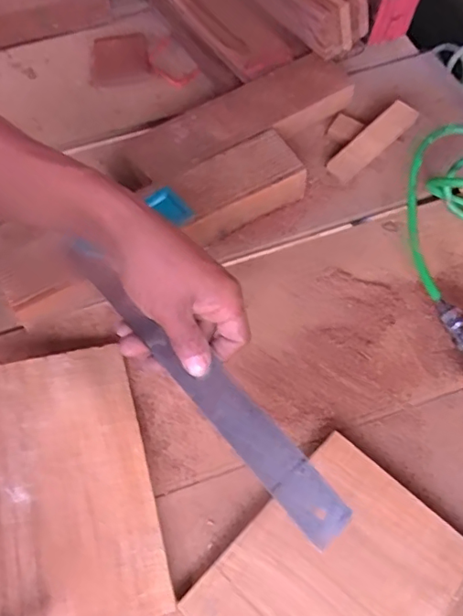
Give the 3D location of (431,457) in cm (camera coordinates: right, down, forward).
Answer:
(16.9, 12.8, 46.5)

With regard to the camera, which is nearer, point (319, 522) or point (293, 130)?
point (319, 522)

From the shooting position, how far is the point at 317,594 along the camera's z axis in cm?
40.5

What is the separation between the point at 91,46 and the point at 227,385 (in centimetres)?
49.5

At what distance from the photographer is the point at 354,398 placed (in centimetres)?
49.0

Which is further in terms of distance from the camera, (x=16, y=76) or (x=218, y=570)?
(x=16, y=76)

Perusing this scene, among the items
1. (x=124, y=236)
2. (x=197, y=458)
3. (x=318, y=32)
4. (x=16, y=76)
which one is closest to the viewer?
(x=124, y=236)

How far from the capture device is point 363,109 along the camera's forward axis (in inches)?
24.89

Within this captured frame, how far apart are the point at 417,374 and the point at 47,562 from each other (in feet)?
1.163

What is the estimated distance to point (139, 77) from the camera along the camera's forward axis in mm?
650

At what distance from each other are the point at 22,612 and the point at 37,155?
32.7 cm

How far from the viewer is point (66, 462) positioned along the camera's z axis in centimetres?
43.1

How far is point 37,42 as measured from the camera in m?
0.651

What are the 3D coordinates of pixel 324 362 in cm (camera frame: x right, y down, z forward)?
(8.6, 5.1, 50.3)

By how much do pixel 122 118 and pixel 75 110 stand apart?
58 mm

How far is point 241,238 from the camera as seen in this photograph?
55.6 cm

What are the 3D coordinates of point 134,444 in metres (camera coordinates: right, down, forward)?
(-0.084, 0.118, 0.452)

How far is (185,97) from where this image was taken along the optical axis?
0.638 metres

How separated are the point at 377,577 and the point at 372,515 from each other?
0.044 metres

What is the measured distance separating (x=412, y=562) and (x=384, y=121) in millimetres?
440

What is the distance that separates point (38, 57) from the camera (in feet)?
2.145

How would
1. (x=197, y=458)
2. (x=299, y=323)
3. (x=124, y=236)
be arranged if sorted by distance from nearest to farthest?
(x=124, y=236), (x=197, y=458), (x=299, y=323)

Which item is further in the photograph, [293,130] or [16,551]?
[293,130]
